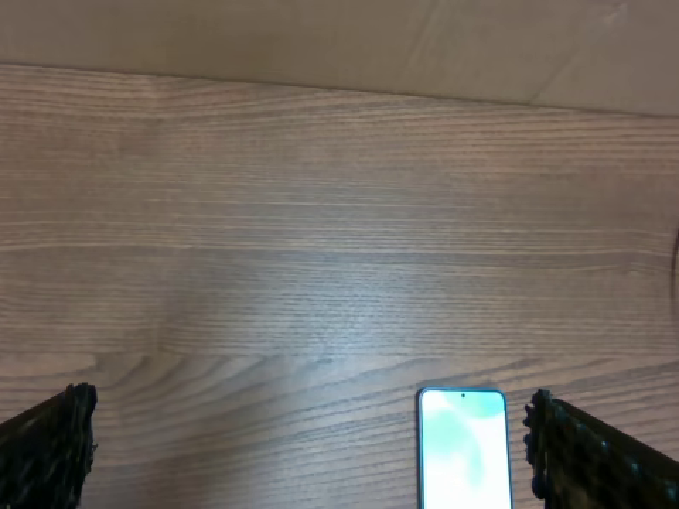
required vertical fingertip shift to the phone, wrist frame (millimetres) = down by 219
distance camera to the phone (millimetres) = 377
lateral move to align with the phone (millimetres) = right by 122
